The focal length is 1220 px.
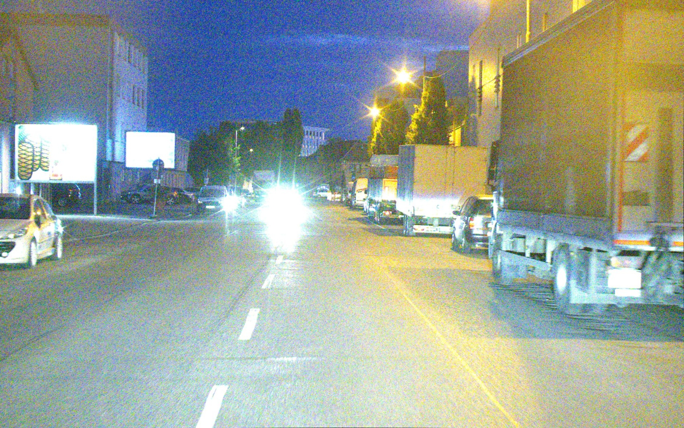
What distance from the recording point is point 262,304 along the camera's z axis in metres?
16.1

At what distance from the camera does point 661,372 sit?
34.5 ft

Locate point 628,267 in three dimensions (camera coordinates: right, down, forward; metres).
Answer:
(3.22, 0.64, 13.62)

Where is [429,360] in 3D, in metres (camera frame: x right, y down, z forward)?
(0.81, 1.35, 11.05)

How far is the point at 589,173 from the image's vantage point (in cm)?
1496

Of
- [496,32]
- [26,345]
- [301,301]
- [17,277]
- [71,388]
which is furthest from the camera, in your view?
[496,32]

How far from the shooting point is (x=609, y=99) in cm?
1406

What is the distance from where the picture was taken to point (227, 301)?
54.0 feet

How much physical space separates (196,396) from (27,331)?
4.65m

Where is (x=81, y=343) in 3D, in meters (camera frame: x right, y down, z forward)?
(-2.52, 1.30, 11.92)

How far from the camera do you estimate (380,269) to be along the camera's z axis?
2474 centimetres

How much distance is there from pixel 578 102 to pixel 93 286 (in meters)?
8.14

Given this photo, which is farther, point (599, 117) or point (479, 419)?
point (599, 117)

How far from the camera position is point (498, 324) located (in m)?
14.4

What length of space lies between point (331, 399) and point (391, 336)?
4.12 meters

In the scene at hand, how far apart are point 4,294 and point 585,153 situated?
28.2 feet

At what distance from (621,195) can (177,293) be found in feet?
21.2

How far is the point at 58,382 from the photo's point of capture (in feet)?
31.0

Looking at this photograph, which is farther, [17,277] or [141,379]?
[17,277]

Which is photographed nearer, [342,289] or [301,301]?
[301,301]

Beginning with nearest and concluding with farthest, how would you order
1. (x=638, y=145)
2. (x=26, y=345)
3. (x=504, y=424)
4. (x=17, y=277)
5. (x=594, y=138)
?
(x=504, y=424), (x=26, y=345), (x=638, y=145), (x=594, y=138), (x=17, y=277)

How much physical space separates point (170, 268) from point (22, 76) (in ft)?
178

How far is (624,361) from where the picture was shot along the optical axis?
11299 millimetres
